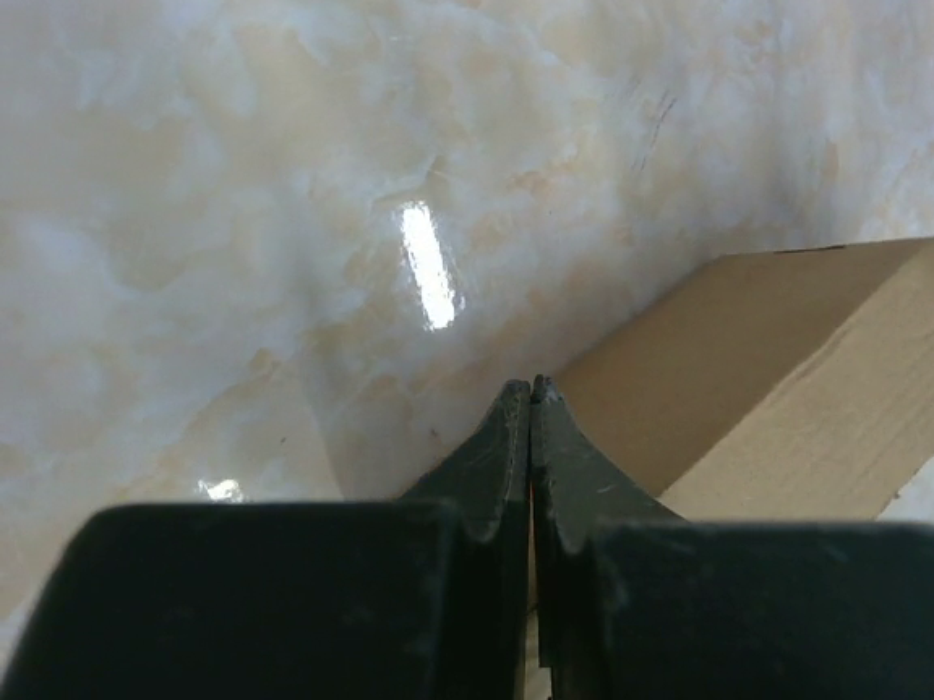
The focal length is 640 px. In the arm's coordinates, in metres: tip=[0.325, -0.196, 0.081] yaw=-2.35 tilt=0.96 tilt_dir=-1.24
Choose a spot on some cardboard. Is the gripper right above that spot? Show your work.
Cardboard: pixel (790, 386)
Spot straight below the gripper: (423, 367)
Error right in the image: about 0.062 m
Error up in the image: about 0.001 m
Image right, in the arm's axes = (cos(yaw), sin(yaw)) = (cos(-2.35), sin(-2.35)) = (-0.703, -0.711)
Image up, in the arm's axes = (-sin(yaw), cos(yaw)) = (0.711, -0.703)
Move = error right * image right + error up * image up = 0.062 * (-0.703, -0.711) + 0.001 * (0.711, -0.703) = (-0.043, -0.045) m
New position = tip + move = (0.325, -0.196) + (-0.043, -0.045) = (0.282, -0.241) m
Distance to move = sqrt((-0.043)^2 + (-0.045)^2) = 0.062 m
Lined up (within 0.02 m)? 0.062 >= 0.02, so no
